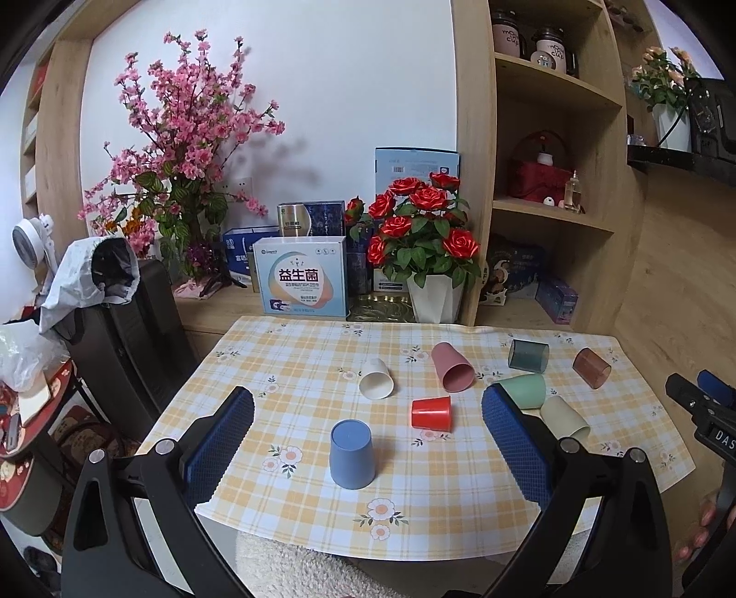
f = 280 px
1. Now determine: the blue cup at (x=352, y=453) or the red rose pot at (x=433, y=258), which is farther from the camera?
the red rose pot
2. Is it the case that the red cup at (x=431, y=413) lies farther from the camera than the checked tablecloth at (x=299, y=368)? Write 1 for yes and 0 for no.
0
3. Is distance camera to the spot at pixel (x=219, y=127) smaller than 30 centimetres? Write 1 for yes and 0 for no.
0
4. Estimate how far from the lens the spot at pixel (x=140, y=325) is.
~60.2 centimetres
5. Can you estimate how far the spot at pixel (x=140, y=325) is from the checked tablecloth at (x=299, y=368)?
~48.8 centimetres
